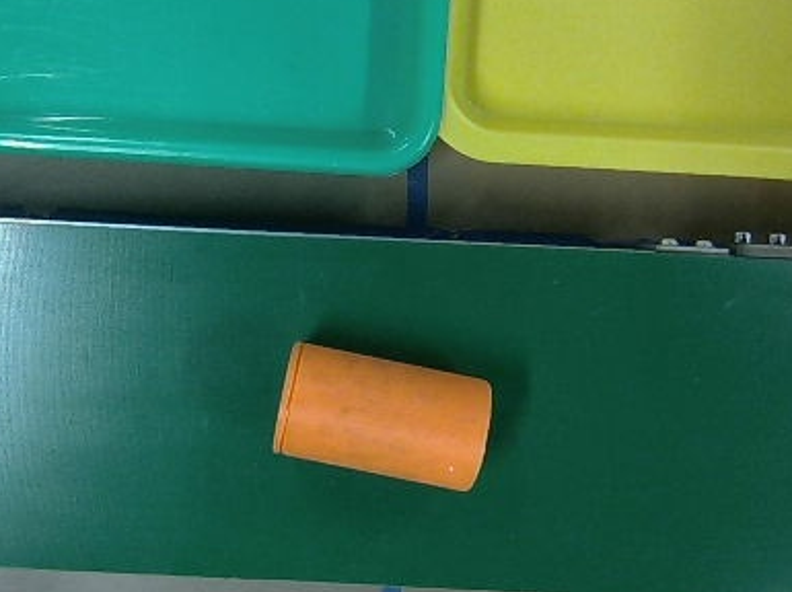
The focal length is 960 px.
(1) What is the longest dimension of the plain orange cylinder @ 354,412? Use a full sentence.
Solution: Tip to tip, the plain orange cylinder @ 354,412 measures about 3.2 inches.
